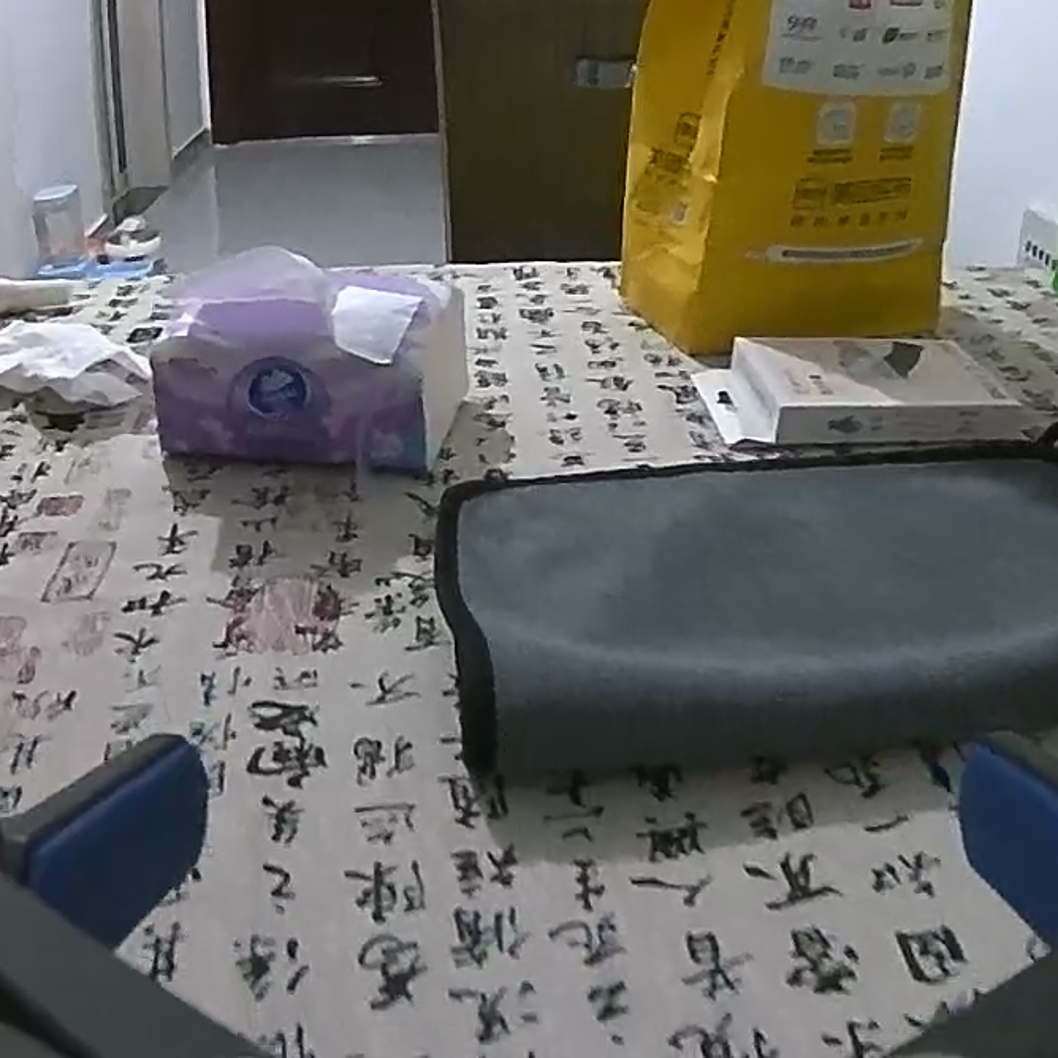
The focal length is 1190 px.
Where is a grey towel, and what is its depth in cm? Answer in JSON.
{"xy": [832, 604], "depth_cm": 41.2}
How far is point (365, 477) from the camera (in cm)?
52.2
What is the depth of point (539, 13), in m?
1.27
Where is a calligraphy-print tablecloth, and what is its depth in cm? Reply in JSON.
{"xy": [309, 920], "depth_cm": 29.4}
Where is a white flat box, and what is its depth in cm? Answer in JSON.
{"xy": [871, 390], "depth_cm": 57.0}
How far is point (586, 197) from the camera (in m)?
1.33
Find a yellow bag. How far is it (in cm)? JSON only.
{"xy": [800, 97], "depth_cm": 59.0}
